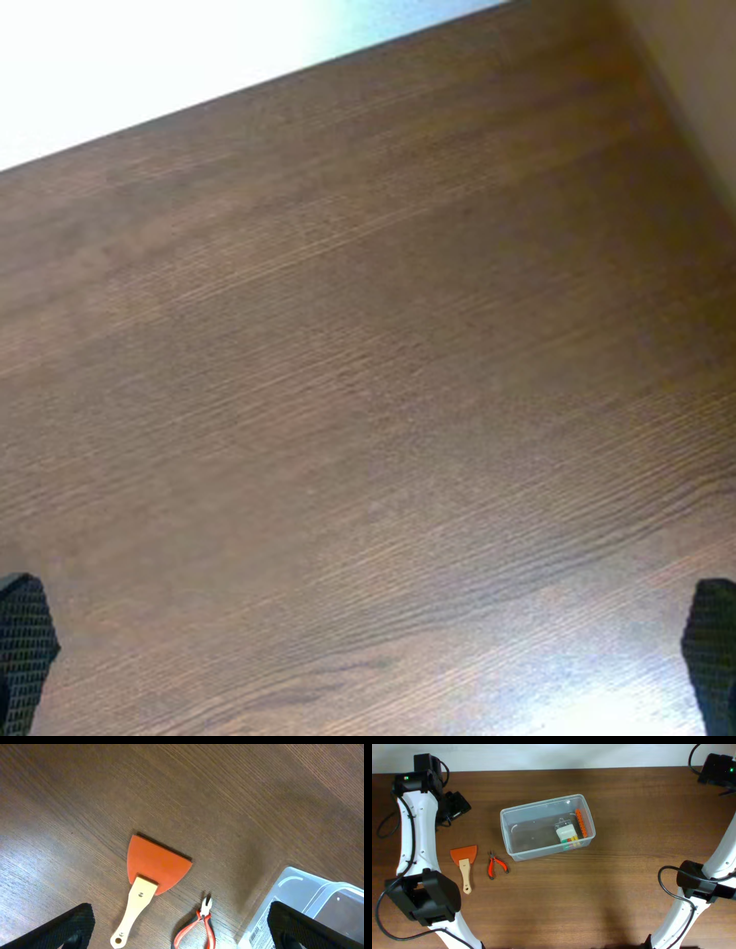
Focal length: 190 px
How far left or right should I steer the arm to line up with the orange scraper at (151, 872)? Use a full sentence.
I need to move sideways to line up with the orange scraper at (151, 872), and the move is 4.6 cm to the left.
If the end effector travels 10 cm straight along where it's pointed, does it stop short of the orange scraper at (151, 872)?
Yes.
